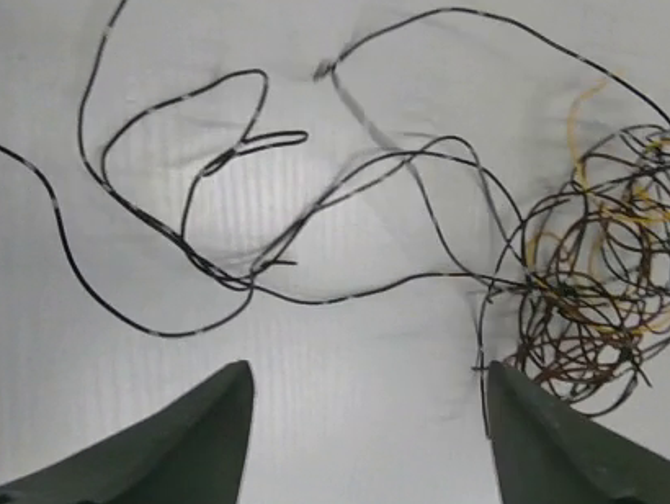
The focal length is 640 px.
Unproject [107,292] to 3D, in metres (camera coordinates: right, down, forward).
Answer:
(-0.083, 0.015, 0.231)

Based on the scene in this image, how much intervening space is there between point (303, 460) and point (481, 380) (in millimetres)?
95

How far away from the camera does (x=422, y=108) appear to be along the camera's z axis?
0.271 meters

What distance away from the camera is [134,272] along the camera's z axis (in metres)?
0.234

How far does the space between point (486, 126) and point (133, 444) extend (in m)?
0.230

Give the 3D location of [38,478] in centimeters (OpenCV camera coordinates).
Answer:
(-3.9, 3.0, 8.2)

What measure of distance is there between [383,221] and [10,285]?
0.142m

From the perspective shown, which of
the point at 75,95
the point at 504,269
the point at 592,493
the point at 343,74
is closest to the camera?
the point at 592,493

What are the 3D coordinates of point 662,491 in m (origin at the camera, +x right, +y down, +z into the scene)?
(0.038, 0.028, 0.069)

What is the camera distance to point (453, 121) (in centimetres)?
27.8

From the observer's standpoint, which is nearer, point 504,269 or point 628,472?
point 628,472

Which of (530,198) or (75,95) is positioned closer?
(75,95)

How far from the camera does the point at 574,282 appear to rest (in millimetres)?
318

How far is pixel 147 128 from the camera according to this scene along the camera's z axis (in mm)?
229

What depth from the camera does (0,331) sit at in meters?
0.219

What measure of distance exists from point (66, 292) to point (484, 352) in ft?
0.613

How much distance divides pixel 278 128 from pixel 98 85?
0.064 metres

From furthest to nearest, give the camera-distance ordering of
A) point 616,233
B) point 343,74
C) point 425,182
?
point 616,233
point 425,182
point 343,74

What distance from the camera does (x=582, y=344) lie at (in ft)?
1.048

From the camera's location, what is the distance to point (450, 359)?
0.295 meters

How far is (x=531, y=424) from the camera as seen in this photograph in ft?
0.331

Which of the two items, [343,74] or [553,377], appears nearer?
[343,74]

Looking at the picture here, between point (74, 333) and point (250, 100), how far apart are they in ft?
0.348
